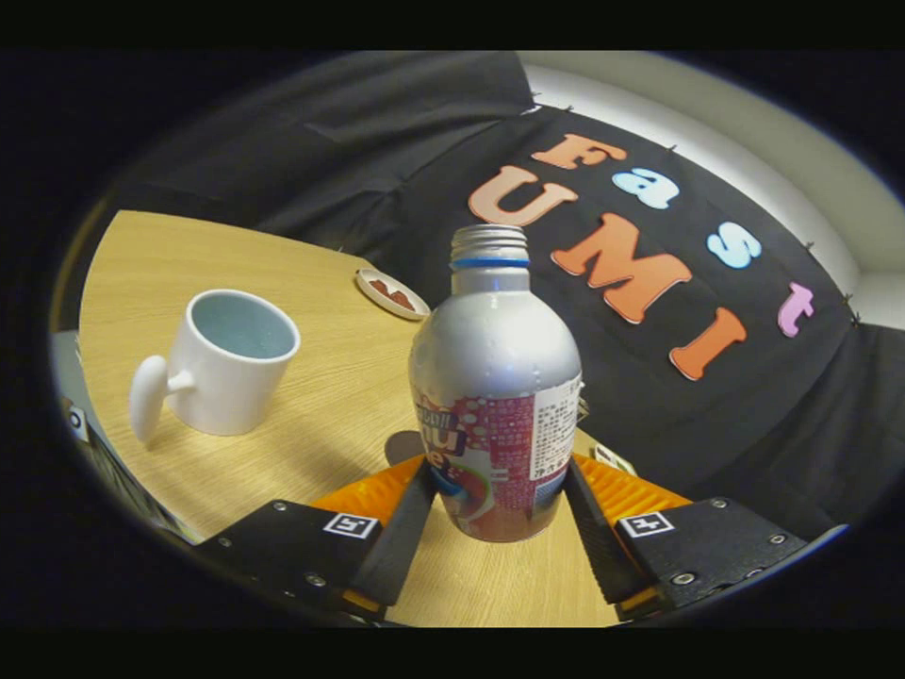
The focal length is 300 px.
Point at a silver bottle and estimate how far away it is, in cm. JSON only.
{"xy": [494, 359], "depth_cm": 9.5}
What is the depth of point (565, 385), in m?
0.105
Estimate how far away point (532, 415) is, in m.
0.100
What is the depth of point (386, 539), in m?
0.067
